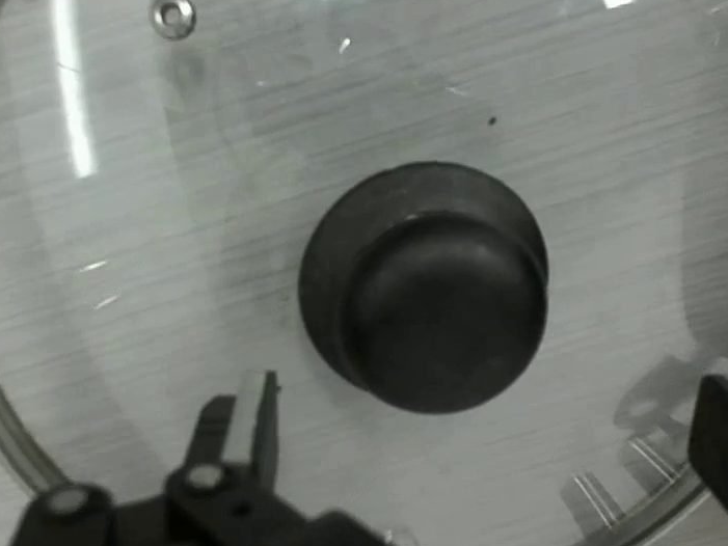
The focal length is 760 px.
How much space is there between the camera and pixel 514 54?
20.4 centimetres

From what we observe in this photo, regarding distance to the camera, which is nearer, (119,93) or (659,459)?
(119,93)

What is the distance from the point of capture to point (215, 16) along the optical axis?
19.1cm

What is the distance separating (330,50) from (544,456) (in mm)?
142

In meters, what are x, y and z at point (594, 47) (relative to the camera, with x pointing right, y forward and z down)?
(0.061, 0.206, -0.059)

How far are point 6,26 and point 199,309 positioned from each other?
86mm

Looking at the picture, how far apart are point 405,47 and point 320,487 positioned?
0.134 metres

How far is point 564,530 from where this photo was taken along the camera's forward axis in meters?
0.255

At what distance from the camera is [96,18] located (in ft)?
0.618

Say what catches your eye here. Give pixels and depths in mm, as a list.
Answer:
- lid (141, 228): 206 mm

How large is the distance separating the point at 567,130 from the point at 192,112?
10.1 cm

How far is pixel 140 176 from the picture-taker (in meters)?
0.202

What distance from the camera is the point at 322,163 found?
207 millimetres

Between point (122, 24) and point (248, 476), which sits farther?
point (122, 24)

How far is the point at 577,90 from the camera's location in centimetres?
20.9

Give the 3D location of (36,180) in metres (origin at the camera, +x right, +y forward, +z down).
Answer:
(-0.085, 0.198, -0.024)

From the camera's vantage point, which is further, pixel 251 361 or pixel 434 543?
pixel 434 543

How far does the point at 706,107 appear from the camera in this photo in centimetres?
21.5
